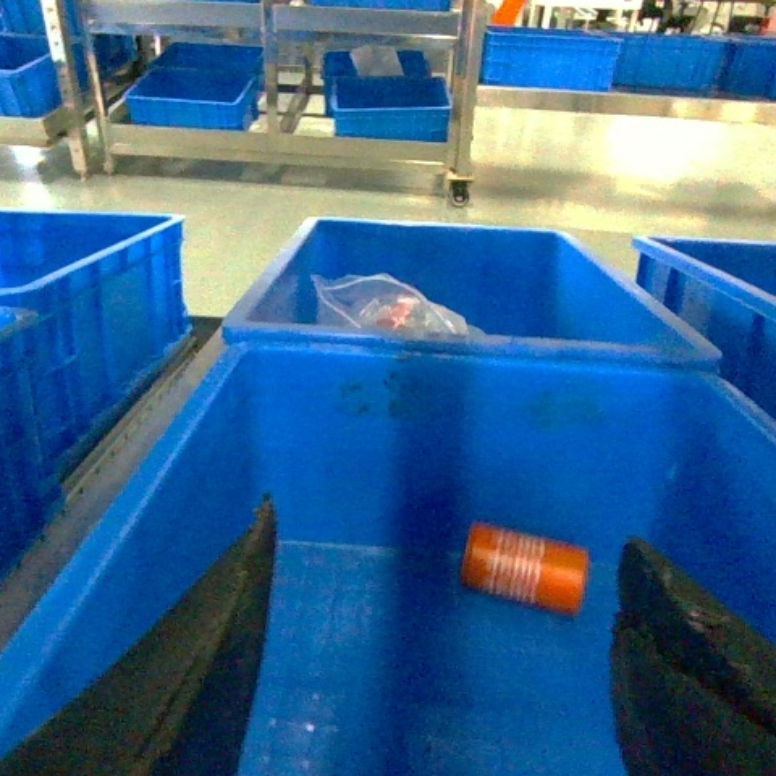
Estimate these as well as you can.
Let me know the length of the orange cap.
3.0in
